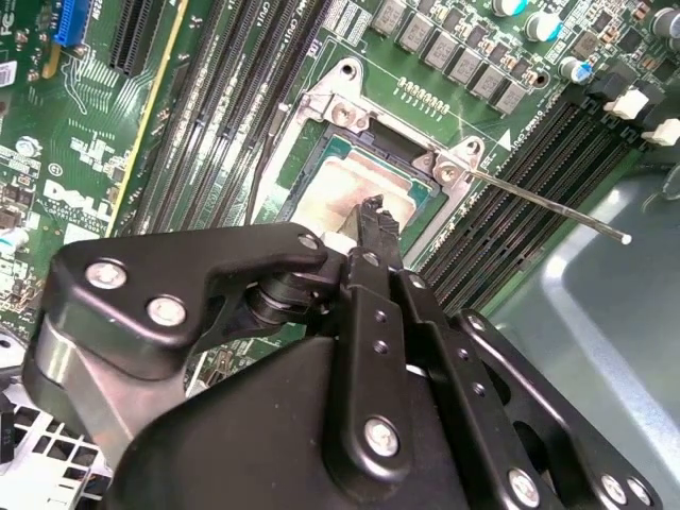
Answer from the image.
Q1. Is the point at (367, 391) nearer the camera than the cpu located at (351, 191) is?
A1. Yes.

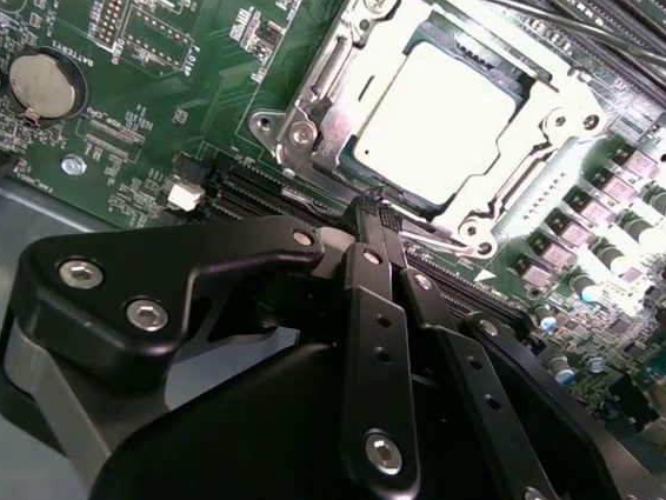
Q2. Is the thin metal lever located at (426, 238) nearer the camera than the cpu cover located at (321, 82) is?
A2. No.

